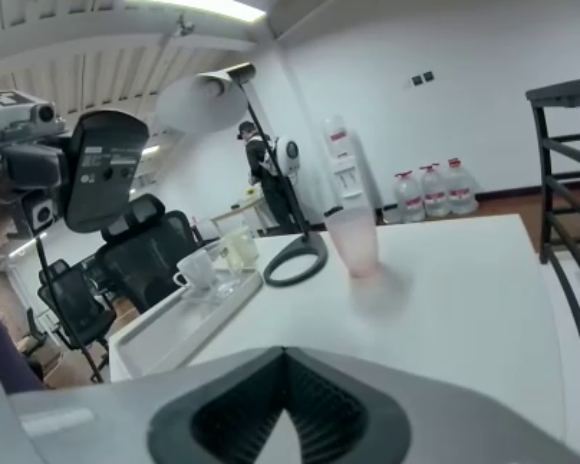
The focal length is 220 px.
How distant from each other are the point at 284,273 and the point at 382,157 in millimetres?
2276

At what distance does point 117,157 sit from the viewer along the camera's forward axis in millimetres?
137

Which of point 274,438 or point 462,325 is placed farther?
point 462,325

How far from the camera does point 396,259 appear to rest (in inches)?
13.62

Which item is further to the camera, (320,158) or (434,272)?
(320,158)

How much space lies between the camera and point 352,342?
22.7 centimetres

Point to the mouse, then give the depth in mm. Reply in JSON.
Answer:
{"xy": [106, 170], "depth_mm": 137}

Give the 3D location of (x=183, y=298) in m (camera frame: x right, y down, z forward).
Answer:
(-0.290, 0.176, 0.537)

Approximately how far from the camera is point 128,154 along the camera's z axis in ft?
0.47

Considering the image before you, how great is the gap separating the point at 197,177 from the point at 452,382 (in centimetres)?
470.3

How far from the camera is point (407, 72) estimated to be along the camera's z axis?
1.76m

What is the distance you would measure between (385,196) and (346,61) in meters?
1.59

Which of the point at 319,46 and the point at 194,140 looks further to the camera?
the point at 194,140

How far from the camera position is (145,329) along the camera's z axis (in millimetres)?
456

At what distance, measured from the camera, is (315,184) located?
277.1 centimetres

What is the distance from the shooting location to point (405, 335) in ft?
0.67

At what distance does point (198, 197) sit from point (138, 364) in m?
4.52

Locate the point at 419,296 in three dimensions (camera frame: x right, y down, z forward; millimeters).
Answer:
(168, 82, 247)
